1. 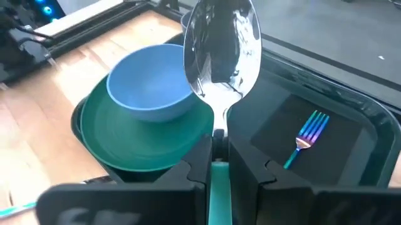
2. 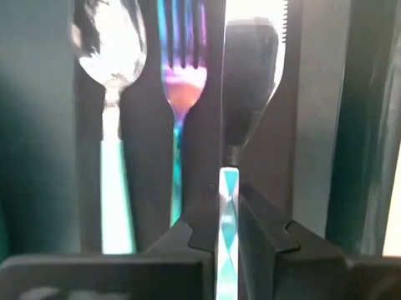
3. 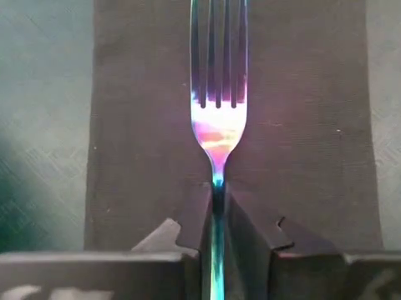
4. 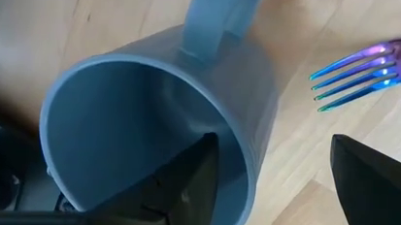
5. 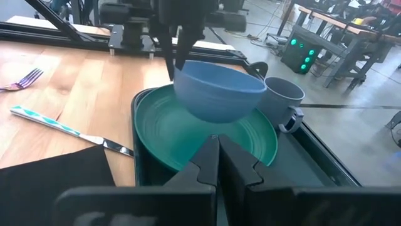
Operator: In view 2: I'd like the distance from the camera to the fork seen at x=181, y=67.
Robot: 14.4cm
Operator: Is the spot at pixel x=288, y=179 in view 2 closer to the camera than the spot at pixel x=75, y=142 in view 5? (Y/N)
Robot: Y
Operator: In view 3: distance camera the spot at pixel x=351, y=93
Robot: 11.6cm
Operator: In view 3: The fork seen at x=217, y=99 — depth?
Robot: 11.6cm
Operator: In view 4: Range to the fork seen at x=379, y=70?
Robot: 15.1cm
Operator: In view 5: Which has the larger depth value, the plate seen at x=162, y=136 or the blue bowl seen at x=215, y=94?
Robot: the plate
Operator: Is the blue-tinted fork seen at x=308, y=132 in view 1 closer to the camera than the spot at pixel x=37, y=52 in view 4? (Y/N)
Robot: N
